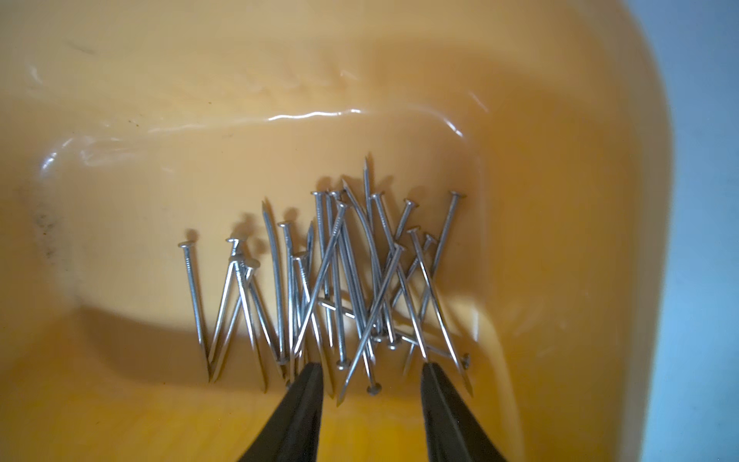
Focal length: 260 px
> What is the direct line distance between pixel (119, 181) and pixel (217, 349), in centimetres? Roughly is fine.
Roughly 9 centimetres
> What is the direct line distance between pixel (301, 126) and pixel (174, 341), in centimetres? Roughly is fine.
Roughly 13 centimetres
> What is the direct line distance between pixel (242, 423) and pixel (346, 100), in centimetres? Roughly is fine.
Roughly 15 centimetres
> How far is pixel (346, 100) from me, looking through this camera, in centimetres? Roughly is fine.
Roughly 10 centimetres
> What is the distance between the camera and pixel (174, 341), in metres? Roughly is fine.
Roughly 0.14 metres
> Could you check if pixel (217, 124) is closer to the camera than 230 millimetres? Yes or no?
Yes
